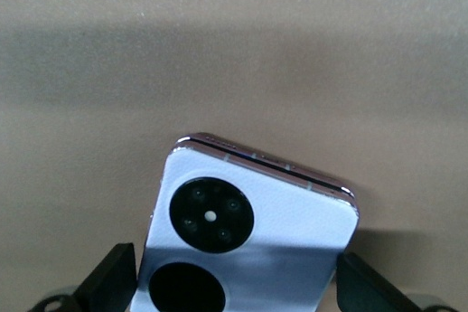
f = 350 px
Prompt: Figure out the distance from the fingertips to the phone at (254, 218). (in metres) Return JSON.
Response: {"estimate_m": 0.041}

